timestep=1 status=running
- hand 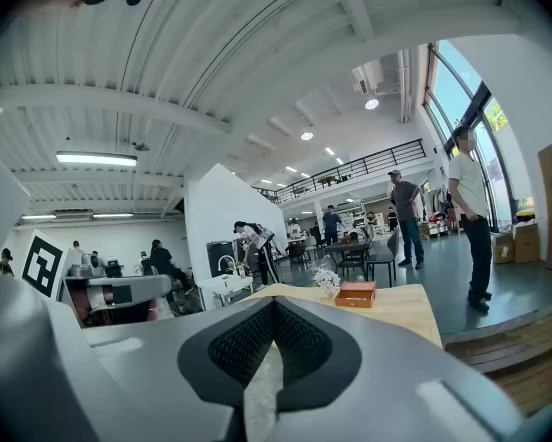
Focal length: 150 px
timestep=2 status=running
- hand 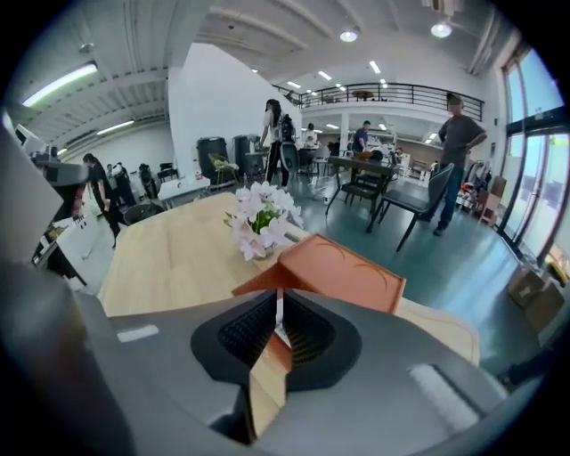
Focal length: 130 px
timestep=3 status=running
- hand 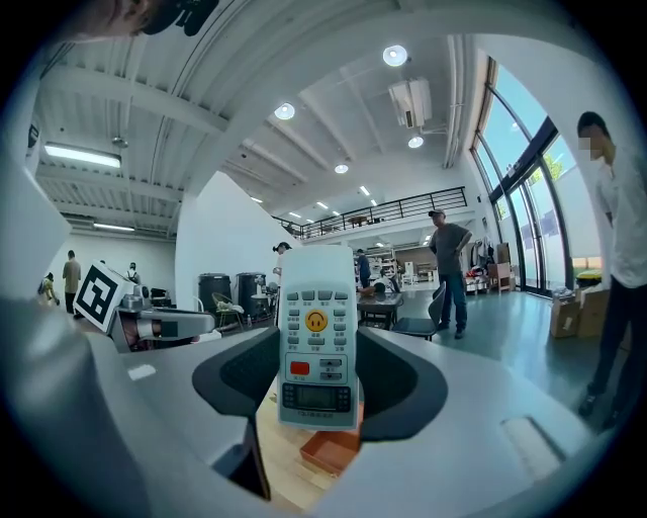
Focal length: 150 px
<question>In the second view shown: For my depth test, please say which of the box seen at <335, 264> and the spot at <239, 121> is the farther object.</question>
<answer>the spot at <239, 121></answer>
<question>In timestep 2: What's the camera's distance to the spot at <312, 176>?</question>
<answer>The camera is 10.6 ft from the spot at <312, 176>.</answer>
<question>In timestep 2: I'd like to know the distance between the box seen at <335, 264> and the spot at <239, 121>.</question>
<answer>The distance is about 11.9 ft.</answer>
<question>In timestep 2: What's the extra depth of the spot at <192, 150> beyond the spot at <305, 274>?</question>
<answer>Depth difference is 6.1 ft.</answer>
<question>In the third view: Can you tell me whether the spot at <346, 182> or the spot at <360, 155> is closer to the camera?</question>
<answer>The spot at <360, 155> is closest.</answer>
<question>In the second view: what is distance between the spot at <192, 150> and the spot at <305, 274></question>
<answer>Roughly 9.8 ft.</answer>
